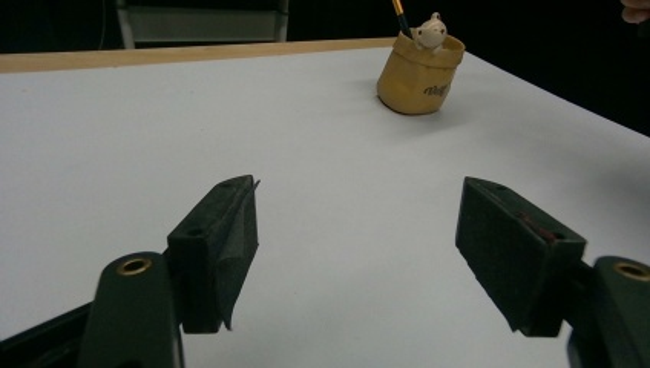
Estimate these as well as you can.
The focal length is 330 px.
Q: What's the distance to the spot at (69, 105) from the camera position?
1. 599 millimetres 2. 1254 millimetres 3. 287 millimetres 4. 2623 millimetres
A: 3
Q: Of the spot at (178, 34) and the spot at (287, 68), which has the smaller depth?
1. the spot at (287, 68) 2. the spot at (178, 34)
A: 1
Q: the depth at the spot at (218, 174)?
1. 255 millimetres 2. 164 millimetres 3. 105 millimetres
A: 1
